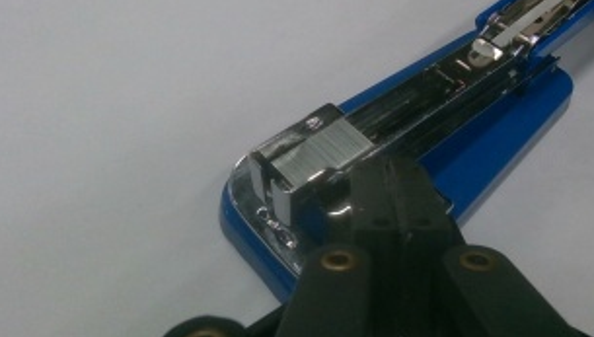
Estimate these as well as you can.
nearer item, the point at (80,34) vs the point at (462,170)	the point at (462,170)
nearer item, the point at (478,228) vs the point at (454,43)	the point at (478,228)
nearer item, the point at (585,139) vs the point at (209,74)	the point at (585,139)
camera depth of the point at (538,302)	5.7 centimetres
the point at (462,170) to the point at (80,34) dist	16.8 centimetres
